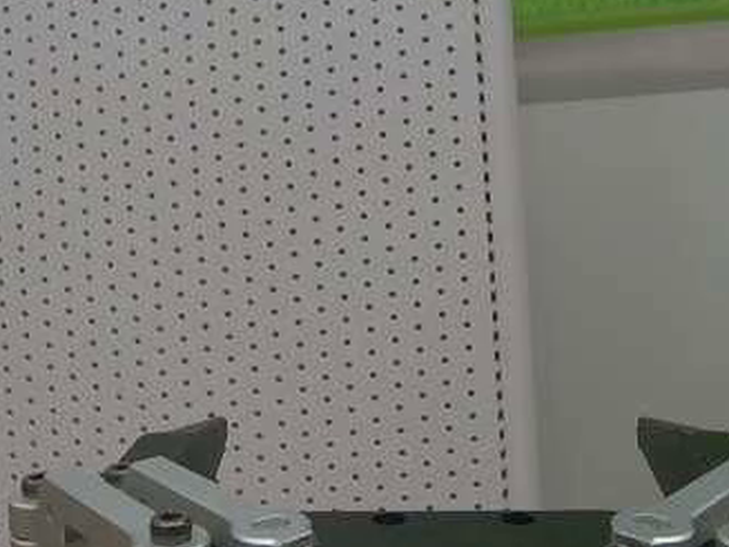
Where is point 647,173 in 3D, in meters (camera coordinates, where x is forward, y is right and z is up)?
(1.091, 0.356, 0.126)

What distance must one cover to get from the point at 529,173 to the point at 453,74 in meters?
0.512

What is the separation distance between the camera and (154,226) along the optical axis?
632 mm

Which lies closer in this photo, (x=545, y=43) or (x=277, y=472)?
(x=277, y=472)

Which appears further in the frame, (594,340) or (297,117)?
(594,340)

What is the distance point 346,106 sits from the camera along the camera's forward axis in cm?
61.0

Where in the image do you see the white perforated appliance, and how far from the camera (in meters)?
(141, 132), 0.629 meters

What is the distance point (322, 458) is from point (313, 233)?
15.9 cm

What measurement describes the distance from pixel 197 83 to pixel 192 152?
4.9 cm

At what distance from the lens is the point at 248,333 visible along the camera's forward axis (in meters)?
0.628

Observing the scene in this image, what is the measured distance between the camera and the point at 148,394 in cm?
63.9

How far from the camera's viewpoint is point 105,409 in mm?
644

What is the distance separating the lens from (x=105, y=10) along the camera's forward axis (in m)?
0.626

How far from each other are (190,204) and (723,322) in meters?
0.746

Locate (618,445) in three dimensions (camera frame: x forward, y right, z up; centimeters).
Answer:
(111.7, 32.2, -21.8)

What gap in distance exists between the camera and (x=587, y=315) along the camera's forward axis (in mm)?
1114

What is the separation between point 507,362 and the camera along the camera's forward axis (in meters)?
0.616

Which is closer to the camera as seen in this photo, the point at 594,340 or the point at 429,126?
the point at 429,126
